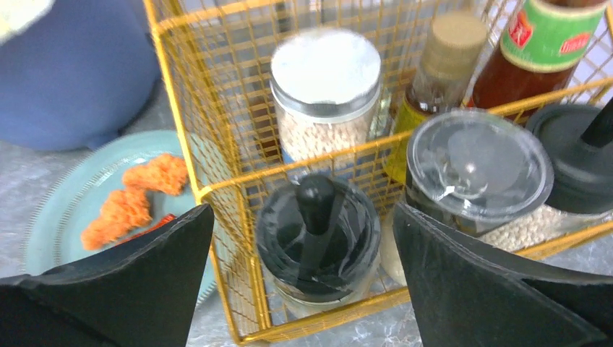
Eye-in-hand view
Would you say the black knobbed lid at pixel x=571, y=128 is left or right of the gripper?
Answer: Looks like right.
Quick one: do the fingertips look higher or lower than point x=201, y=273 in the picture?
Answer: In the picture, the fingertips appear higher than point x=201, y=273.
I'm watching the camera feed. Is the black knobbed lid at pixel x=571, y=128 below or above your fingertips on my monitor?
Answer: The black knobbed lid at pixel x=571, y=128 appears above the fingertips in the image.
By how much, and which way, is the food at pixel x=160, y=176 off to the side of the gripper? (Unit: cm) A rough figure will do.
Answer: Approximately 14cm left.
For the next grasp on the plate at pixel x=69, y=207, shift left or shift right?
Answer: Left, judging by the image.
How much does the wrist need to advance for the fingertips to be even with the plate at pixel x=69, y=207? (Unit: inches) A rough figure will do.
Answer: The plate at pixel x=69, y=207: 4in.
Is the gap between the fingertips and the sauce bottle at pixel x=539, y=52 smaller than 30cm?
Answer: Yes
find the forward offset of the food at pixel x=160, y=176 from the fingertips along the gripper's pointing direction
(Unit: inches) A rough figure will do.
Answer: Around 4in to go.
